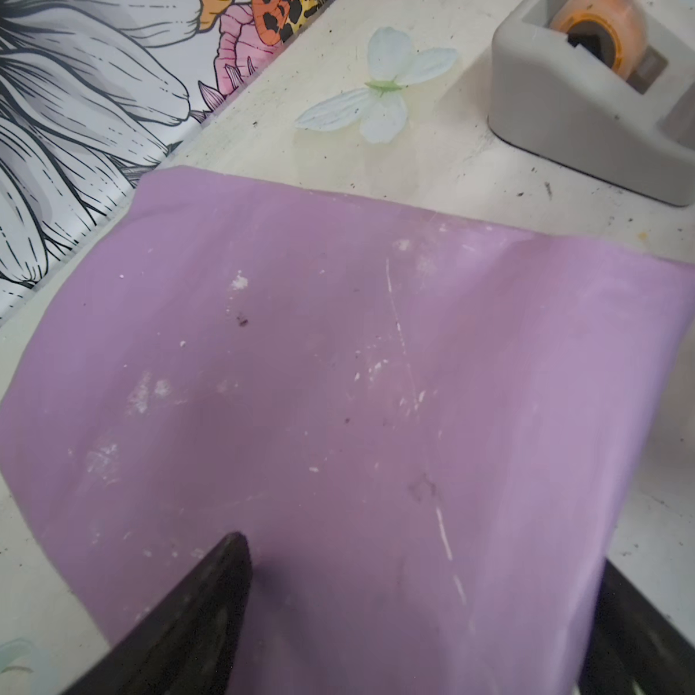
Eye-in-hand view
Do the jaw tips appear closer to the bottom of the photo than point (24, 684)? No
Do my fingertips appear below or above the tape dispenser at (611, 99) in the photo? Below
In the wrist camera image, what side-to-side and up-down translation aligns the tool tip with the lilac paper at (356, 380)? Left by 1.3 cm and up by 2.9 cm
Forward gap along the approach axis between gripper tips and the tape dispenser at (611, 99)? 13.5 cm
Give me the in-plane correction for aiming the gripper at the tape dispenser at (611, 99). Right by 9.3 cm and up by 9.7 cm
